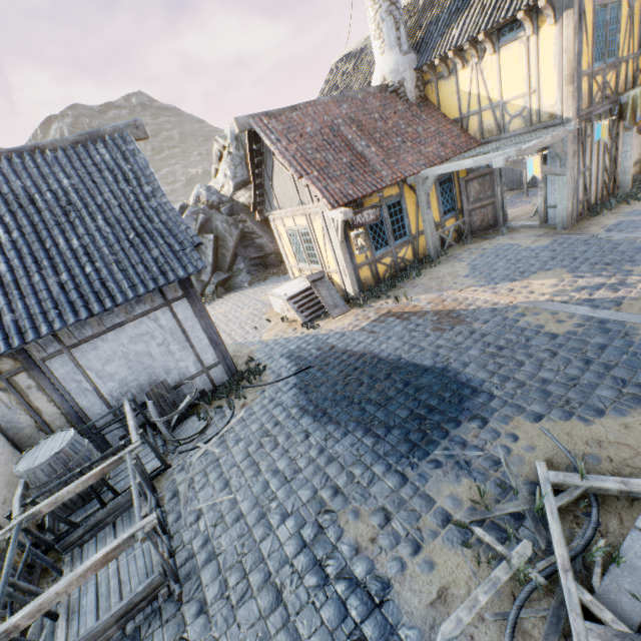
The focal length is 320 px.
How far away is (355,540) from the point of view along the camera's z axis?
381 cm

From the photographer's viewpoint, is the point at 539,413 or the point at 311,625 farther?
the point at 539,413

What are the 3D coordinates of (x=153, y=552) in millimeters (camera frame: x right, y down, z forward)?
(-2244, 3120, 4312)

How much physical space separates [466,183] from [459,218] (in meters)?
1.19

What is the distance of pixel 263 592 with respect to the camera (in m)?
3.63

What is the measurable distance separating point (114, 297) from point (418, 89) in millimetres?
11925

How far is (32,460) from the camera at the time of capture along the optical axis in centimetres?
533

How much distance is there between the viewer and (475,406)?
16.4ft

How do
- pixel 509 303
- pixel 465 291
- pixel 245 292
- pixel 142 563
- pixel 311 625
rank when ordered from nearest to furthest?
pixel 311 625 < pixel 142 563 < pixel 509 303 < pixel 465 291 < pixel 245 292

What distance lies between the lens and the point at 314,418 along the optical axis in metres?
5.92

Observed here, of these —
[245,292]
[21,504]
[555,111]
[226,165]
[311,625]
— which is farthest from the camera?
[226,165]

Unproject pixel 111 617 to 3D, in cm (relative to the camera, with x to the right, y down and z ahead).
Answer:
(-232, 329, 355)

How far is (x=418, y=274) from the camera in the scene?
33.3ft

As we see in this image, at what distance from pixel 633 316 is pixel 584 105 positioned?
6.96 m

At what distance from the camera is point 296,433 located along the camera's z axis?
5719mm

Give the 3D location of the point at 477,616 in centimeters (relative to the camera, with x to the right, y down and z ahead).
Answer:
(142, 269, 291)

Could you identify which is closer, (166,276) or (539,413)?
(539,413)

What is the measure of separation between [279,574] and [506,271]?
8528 millimetres

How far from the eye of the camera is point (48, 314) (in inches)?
210

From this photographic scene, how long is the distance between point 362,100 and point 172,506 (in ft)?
40.8

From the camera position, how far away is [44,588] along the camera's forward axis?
4.55 meters

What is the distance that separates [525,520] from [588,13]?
38.8 ft

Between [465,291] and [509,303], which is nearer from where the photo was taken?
[509,303]
